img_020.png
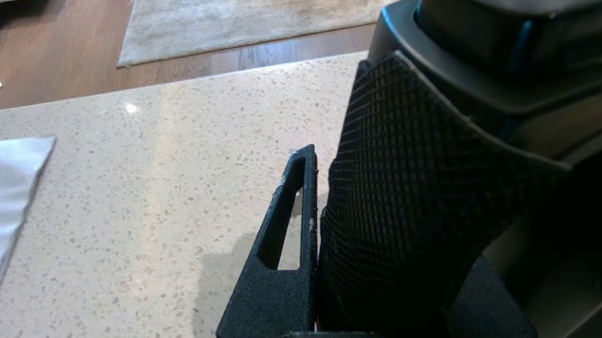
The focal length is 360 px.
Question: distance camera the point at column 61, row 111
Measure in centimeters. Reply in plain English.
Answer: From the look of it, the point at column 61, row 111 is 34.6 cm from the camera.

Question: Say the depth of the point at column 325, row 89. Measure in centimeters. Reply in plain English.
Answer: The camera is separated from the point at column 325, row 89 by 31.2 cm.

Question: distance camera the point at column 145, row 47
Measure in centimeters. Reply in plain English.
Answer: From the look of it, the point at column 145, row 47 is 179.6 cm from the camera.

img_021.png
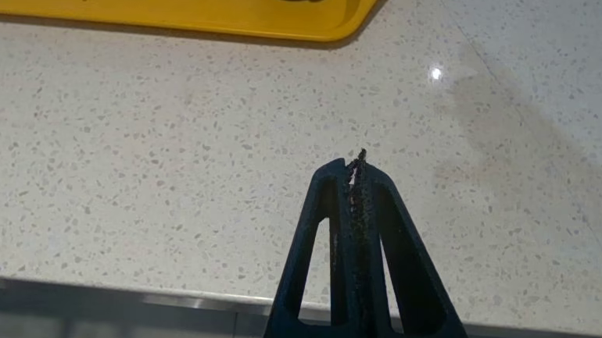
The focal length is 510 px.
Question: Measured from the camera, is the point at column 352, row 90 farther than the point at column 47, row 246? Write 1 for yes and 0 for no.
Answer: 1

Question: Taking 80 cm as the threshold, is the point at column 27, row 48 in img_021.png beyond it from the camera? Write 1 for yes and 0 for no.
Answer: 0

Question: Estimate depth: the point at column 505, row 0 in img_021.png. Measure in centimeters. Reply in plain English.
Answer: The estimated depth of the point at column 505, row 0 in img_021.png from the camera is 37.1 cm.

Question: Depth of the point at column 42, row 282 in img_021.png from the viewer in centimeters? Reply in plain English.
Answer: The point at column 42, row 282 in img_021.png is at a depth of 27.5 cm.

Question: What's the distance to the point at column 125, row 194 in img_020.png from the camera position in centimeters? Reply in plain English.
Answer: In camera coordinates, the point at column 125, row 194 in img_020.png has a depth of 28.5 cm.

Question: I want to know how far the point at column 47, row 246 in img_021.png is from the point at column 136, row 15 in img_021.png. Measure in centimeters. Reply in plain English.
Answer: Straight-line distance, the point at column 47, row 246 in img_021.png to the point at column 136, row 15 in img_021.png: 16.3 cm.

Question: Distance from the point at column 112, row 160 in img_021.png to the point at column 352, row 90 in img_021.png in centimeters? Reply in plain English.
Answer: The actual distance between the point at column 352, row 90 in img_021.png and the point at column 112, row 160 in img_021.png is close to 15.8 cm.

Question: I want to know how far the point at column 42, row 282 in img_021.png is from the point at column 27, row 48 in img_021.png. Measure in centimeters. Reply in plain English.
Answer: The 3D distance between the point at column 42, row 282 in img_021.png and the point at column 27, row 48 in img_021.png comes to 16.2 cm.

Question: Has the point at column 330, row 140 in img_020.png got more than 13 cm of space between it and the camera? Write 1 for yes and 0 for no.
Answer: 1

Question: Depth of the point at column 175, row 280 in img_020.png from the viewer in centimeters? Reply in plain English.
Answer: The point at column 175, row 280 in img_020.png sits 24.4 cm from the camera.

